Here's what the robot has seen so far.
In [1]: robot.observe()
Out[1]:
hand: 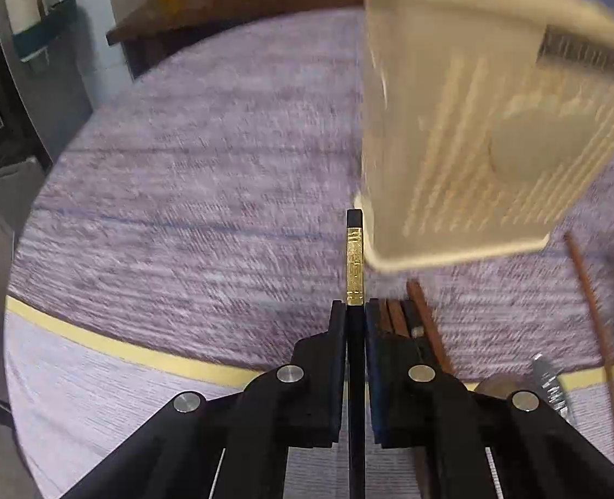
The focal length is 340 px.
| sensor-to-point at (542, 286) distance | 17.4 centimetres |
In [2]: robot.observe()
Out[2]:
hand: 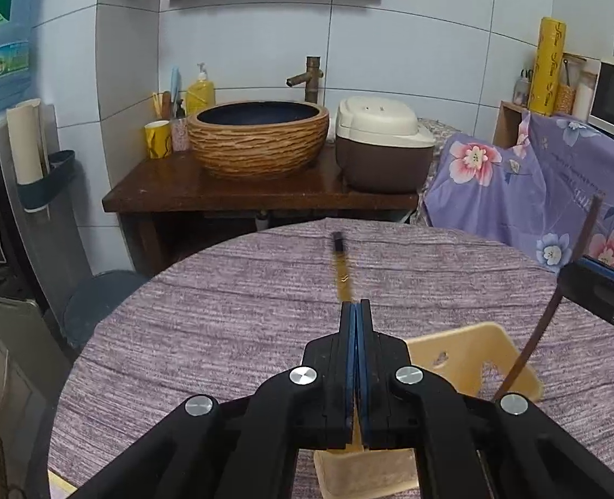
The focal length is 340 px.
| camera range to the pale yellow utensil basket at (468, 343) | 21.1 centimetres |
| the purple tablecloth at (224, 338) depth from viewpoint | 40.1 centimetres |
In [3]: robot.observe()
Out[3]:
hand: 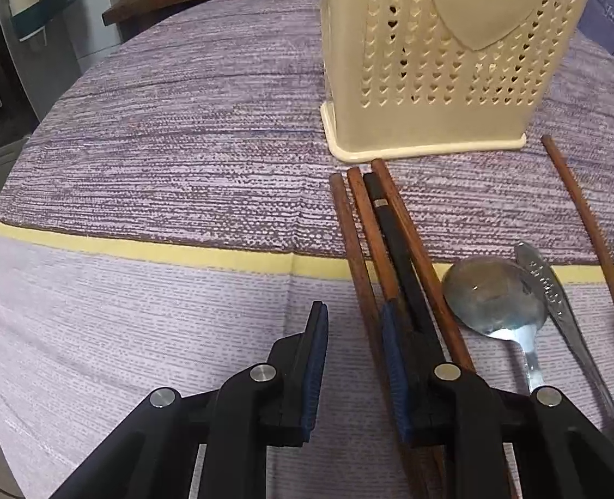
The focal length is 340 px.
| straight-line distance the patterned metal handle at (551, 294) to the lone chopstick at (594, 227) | 6.2 centimetres |
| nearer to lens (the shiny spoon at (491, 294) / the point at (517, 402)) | the point at (517, 402) |
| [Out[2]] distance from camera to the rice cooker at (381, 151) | 66.9 centimetres |
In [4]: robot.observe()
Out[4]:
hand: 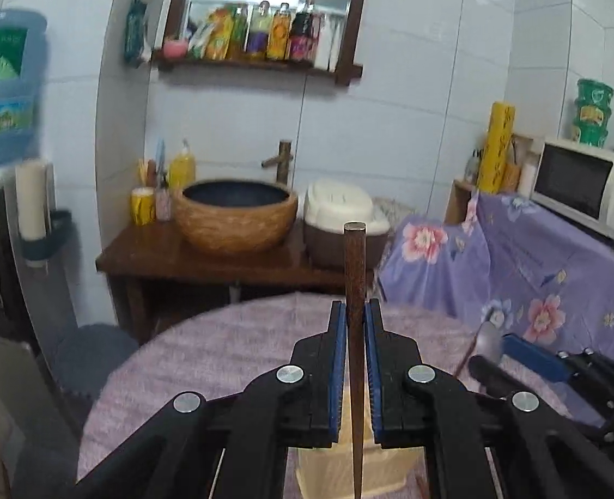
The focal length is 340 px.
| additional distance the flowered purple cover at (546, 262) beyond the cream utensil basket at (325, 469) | 53.6 centimetres |
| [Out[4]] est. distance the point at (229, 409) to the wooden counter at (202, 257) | 87.1 centimetres |
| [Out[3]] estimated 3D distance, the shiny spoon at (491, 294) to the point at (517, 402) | 6.7 centimetres |
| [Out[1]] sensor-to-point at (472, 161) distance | 11.3 centimetres |
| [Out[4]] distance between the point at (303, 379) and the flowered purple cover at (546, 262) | 101.0 centimetres |
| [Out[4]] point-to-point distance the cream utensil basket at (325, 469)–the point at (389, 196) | 120.2 centimetres |
